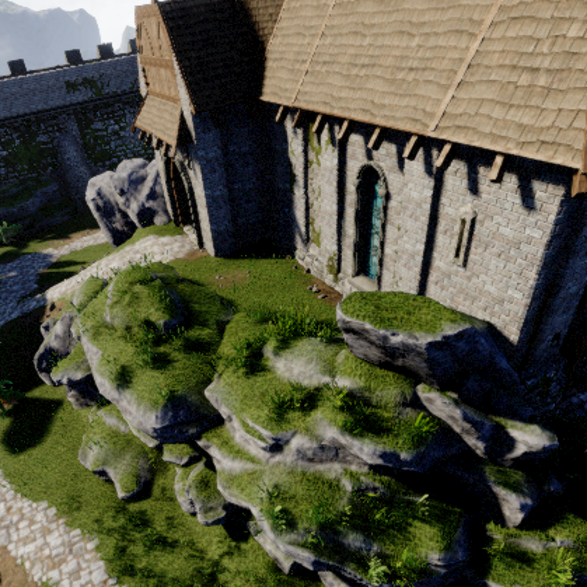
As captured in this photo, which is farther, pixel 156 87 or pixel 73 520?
pixel 156 87

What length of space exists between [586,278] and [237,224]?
12.7m

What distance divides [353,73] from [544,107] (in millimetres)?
5813

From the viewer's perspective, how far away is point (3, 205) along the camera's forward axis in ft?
112

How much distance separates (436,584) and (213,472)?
627cm

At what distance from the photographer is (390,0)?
43.2 ft

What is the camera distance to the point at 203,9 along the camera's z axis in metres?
16.9

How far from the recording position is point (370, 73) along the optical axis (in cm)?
1313

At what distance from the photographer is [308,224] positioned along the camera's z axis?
18056mm

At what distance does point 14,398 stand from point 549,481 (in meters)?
19.4

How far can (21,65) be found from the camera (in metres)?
38.9

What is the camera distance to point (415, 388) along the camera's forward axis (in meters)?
10.7

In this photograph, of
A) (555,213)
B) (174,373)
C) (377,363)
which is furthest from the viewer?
(174,373)

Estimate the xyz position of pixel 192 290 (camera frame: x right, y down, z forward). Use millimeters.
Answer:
(-3727, -54, 16100)

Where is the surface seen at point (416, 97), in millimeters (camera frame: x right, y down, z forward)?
(2809, -4555, 11775)

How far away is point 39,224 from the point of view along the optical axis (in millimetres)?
35185

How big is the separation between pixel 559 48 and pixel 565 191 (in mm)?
2532

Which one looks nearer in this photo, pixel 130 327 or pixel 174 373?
pixel 174 373

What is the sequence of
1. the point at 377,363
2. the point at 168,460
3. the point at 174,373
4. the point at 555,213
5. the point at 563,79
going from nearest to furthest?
1. the point at 563,79
2. the point at 555,213
3. the point at 377,363
4. the point at 174,373
5. the point at 168,460

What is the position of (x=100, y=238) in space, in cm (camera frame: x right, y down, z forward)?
(-1476, -408, 3304)

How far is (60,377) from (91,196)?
12.6m

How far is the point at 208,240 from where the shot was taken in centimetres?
1976

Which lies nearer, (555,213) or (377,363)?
(555,213)
